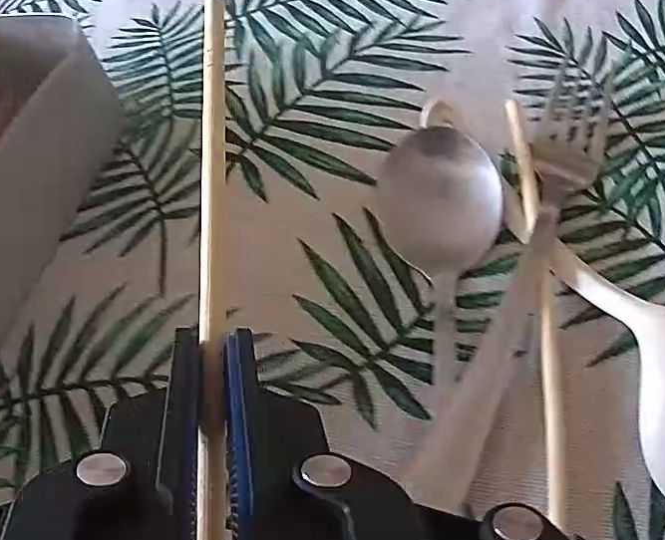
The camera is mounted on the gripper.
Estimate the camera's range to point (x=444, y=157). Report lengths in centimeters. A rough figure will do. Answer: I'd say 21 cm.
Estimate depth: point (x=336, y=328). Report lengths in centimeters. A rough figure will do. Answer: Roughly 20 cm.
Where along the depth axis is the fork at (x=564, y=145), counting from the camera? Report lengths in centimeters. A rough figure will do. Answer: Depth: 22 cm.
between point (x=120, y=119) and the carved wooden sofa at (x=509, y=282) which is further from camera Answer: No carved wooden sofa in view, so I can't say.
